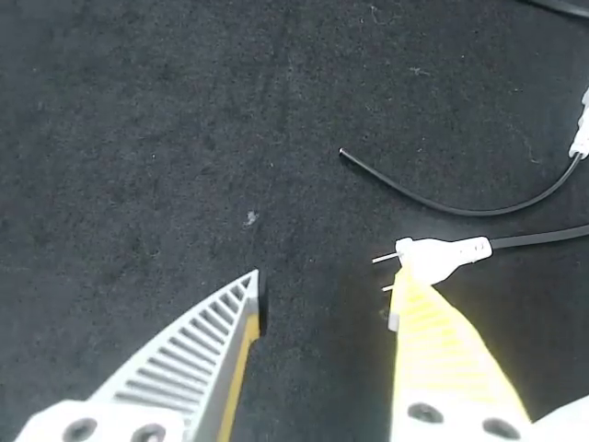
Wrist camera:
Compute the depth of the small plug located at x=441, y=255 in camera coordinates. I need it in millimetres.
Approximately 176 millimetres
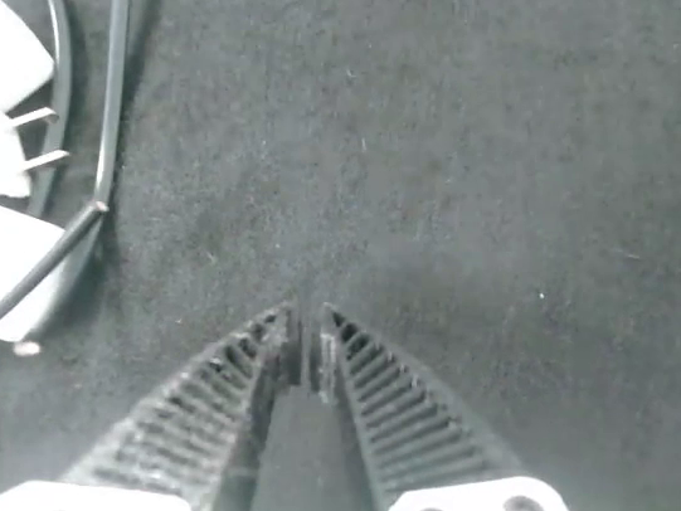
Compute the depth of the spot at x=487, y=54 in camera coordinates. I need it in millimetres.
Approximately 178 millimetres
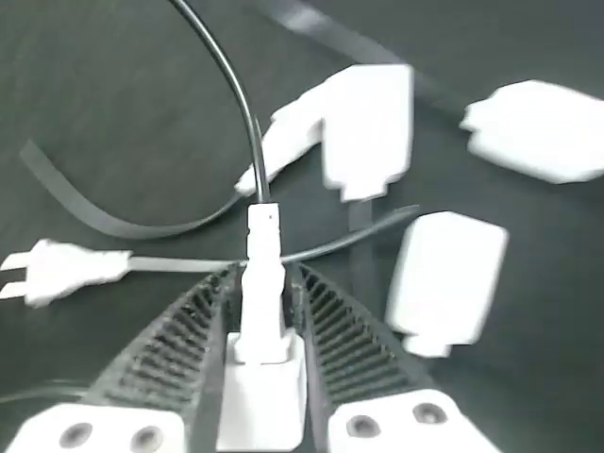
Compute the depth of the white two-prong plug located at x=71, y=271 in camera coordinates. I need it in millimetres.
Approximately 184 millimetres
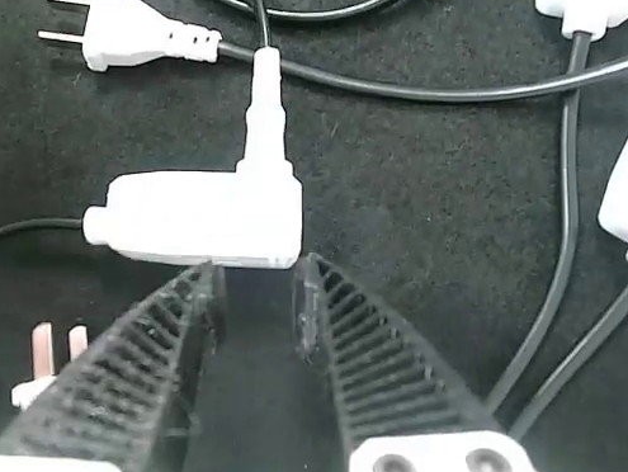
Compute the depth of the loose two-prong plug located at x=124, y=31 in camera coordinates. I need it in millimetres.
Approximately 163 millimetres
